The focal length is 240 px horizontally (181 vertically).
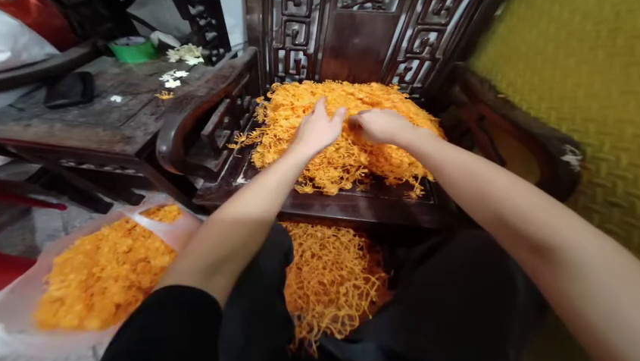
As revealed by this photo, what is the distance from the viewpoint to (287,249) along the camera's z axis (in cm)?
40.4

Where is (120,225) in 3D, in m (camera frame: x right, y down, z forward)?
(-0.471, 0.138, 0.558)

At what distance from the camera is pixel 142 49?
0.53m

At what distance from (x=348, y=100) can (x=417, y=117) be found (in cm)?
18.0

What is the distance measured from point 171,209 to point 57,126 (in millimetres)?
318

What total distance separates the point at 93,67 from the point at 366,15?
0.70 meters

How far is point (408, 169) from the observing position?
0.53 m

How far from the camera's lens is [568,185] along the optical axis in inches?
14.55

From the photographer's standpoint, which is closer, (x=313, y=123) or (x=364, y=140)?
(x=313, y=123)

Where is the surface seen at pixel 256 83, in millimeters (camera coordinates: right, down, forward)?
(-194, -392, 664)

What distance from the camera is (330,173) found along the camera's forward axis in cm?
51.7

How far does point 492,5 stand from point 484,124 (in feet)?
1.19

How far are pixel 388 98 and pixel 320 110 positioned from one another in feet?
0.88

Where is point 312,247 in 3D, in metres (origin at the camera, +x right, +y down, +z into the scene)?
(-0.021, 0.198, 0.597)

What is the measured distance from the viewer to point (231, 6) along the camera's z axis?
19.79 inches

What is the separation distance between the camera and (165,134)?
33.3 cm

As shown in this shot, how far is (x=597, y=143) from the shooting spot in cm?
36.8

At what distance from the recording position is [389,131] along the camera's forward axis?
0.39 meters

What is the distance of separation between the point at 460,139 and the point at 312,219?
463 millimetres
